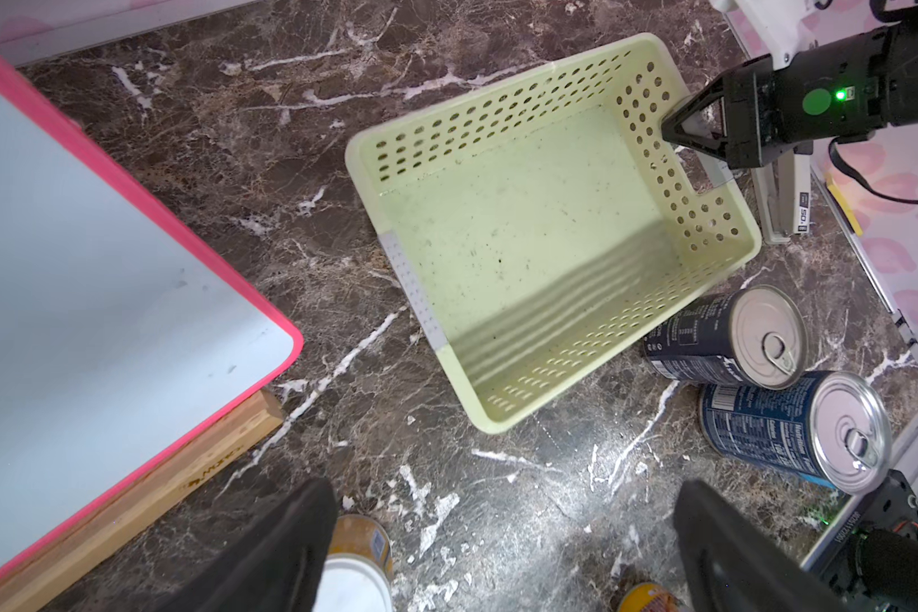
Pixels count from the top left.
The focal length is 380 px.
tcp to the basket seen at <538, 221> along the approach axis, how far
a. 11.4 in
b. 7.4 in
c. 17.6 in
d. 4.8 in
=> a
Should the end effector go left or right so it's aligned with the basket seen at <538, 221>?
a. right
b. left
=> a
